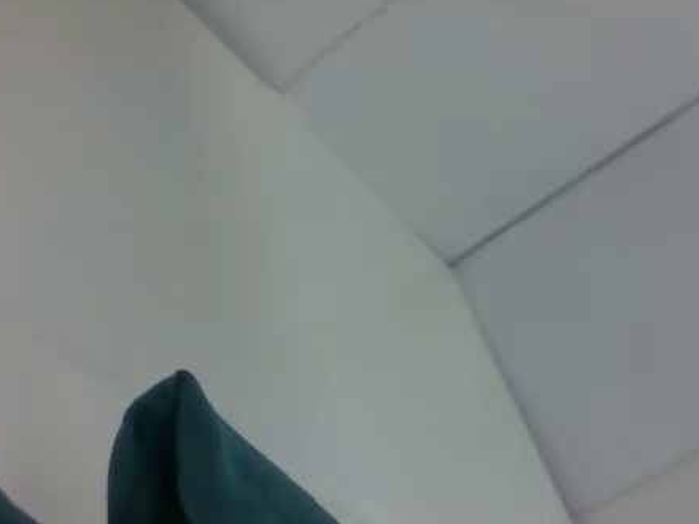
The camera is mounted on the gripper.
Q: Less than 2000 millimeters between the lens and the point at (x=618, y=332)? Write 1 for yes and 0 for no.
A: 1
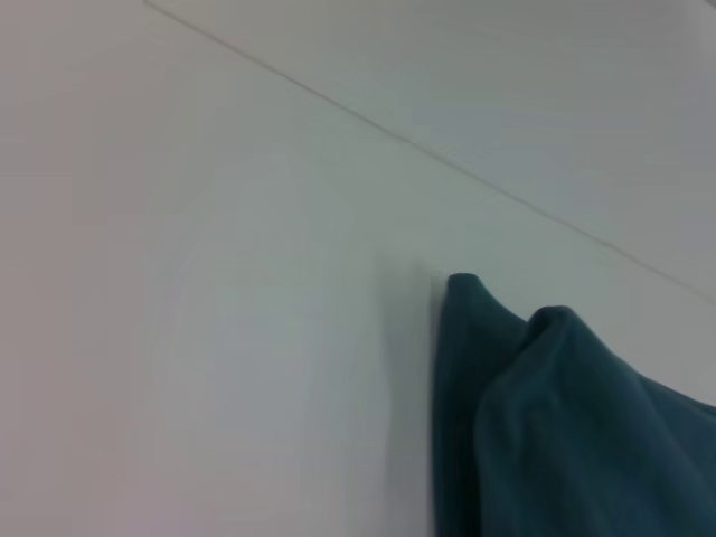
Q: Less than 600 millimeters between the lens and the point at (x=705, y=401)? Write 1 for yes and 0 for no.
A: 1
